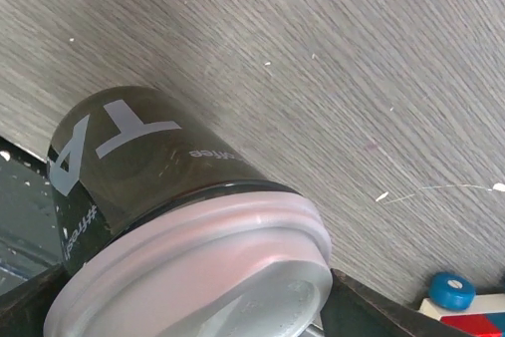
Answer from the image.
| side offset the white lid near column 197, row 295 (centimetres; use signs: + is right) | +0.1 |
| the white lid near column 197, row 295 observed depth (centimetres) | 9.4 |
